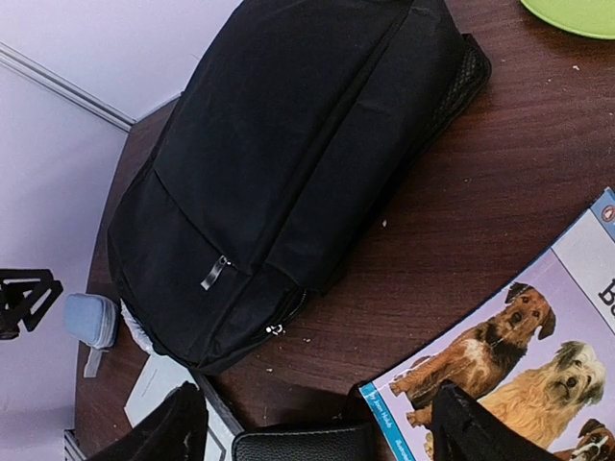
Which one, up or down in the camera frame, makes the tool point straight at the bag at (308, 109)?
a. up
b. down
a. up
What's the sideways correction so the jaws line up with the bag at (308, 109)? Give it in cm.
left 0.5 cm
After going 10 cm forward, am I still short of the bag at (308, 109)?
a. No
b. Yes
b. Yes
